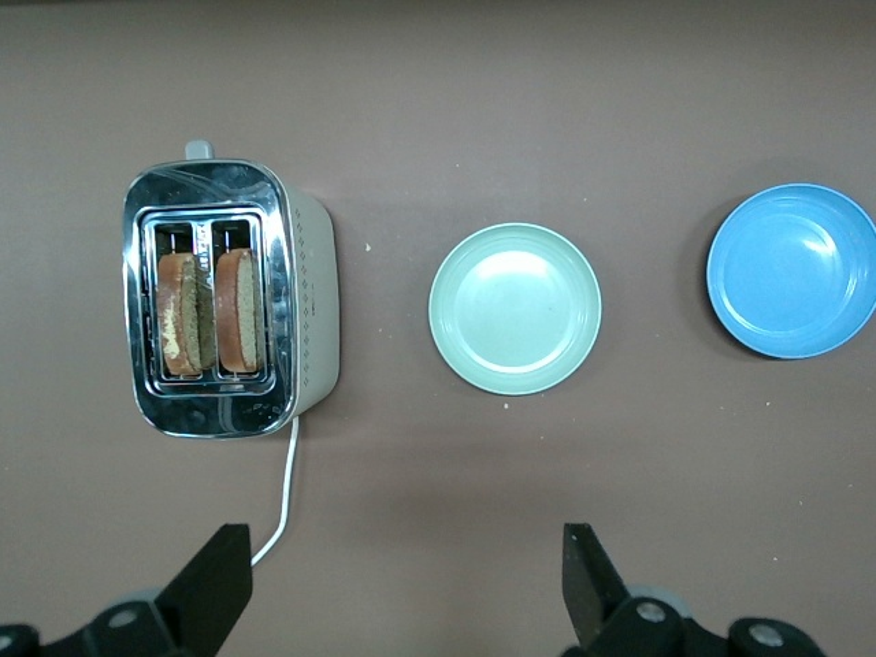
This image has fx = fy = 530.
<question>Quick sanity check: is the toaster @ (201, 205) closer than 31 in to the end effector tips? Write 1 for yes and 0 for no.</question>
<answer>1</answer>
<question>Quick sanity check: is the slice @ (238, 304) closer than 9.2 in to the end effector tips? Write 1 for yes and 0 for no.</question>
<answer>0</answer>
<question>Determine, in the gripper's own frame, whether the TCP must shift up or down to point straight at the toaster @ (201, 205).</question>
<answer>up</answer>
